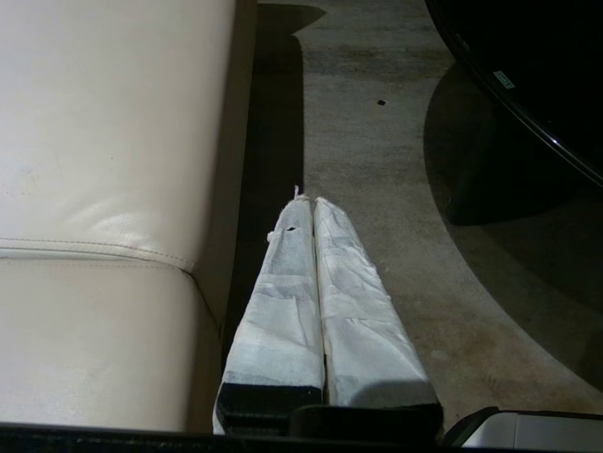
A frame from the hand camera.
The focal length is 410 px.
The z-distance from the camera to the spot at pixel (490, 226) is 83.3 centimeters.
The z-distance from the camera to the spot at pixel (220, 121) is 39.0 centimeters.
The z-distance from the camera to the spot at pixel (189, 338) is 28.5 centimeters.
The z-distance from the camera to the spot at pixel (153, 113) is 36.8 centimeters.
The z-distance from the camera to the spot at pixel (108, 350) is 26.6 centimeters.
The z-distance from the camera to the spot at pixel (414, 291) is 75.4 centimeters.
